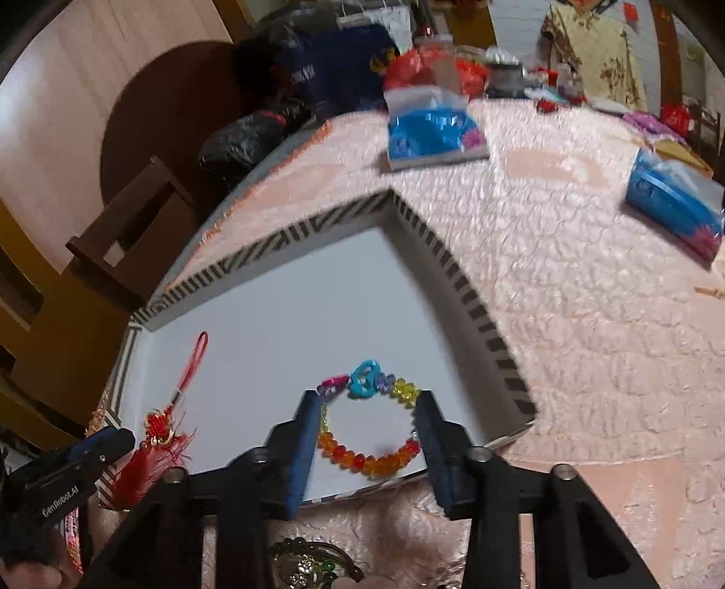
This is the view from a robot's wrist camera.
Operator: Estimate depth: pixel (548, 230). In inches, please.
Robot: About 8.7 inches.
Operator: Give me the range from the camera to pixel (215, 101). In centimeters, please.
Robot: It's about 89.9 centimeters away.
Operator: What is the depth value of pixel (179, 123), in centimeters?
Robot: I'd say 78.7 centimeters.
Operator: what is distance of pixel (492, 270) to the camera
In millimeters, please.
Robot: Close to 211 millimeters.
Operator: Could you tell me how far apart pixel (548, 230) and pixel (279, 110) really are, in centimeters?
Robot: Somewhere around 98.3 centimeters.
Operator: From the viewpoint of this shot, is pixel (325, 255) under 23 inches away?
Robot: yep
